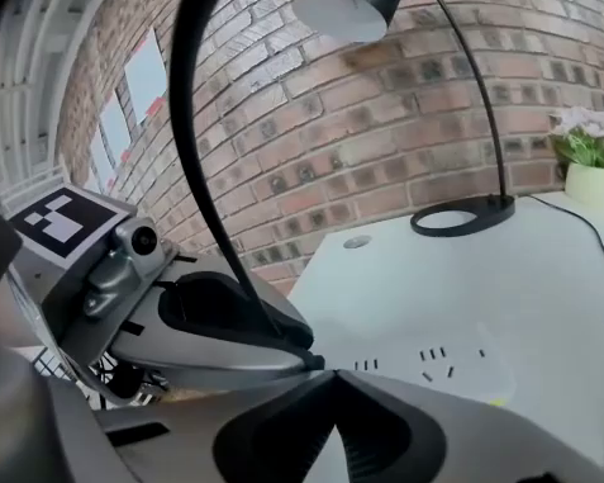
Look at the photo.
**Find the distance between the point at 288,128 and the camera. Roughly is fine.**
41 centimetres.

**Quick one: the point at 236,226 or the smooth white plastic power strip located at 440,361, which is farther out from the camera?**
The point at 236,226.

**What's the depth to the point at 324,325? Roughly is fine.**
20 centimetres.

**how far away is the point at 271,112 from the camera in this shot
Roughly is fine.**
41 centimetres.

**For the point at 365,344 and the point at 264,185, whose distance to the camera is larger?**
The point at 264,185.

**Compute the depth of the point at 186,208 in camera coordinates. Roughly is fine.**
62 centimetres.

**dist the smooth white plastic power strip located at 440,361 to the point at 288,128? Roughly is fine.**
48 centimetres.

